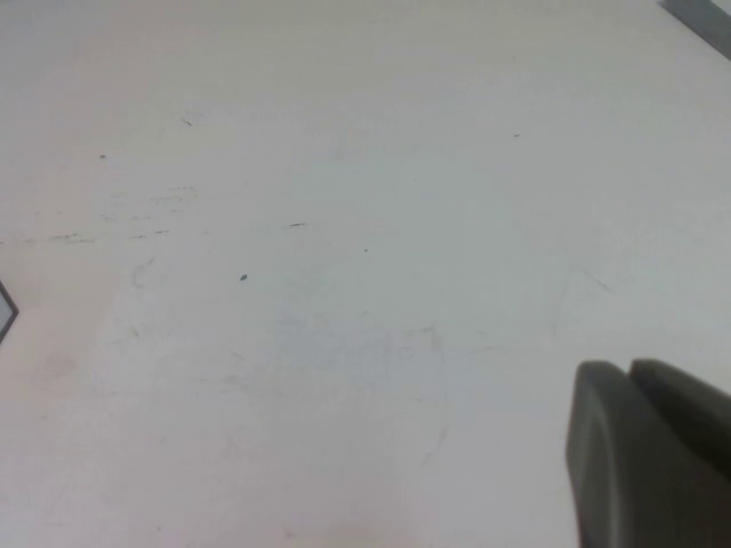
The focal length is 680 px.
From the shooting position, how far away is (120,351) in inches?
12.72

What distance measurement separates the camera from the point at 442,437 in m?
0.263

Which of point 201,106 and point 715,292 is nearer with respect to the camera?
point 715,292

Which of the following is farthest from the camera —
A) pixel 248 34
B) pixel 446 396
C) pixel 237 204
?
pixel 248 34

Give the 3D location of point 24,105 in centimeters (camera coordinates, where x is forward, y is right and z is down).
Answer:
(51.4, -24.9, -13.9)

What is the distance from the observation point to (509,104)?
45.1 cm

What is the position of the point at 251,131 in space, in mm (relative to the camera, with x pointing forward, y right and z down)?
(451, -71, -106)

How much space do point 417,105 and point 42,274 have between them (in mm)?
255

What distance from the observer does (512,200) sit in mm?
373

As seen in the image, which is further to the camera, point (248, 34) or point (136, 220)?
point (248, 34)

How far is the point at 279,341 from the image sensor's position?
0.313 m

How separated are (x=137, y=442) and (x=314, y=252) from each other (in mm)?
130

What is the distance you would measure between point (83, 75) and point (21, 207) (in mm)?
173

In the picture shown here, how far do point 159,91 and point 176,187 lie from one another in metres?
0.132

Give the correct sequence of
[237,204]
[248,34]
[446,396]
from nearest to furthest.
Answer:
[446,396] < [237,204] < [248,34]

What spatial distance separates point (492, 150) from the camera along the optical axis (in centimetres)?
41.2

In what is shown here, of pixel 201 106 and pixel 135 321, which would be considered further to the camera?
pixel 201 106

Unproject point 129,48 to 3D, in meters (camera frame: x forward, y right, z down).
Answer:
(0.568, -0.189, -0.201)

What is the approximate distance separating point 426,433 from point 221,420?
84mm

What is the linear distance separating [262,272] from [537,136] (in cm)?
19.2

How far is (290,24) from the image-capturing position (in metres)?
0.581

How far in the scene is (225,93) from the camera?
495 millimetres

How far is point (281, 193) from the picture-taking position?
1.301 ft
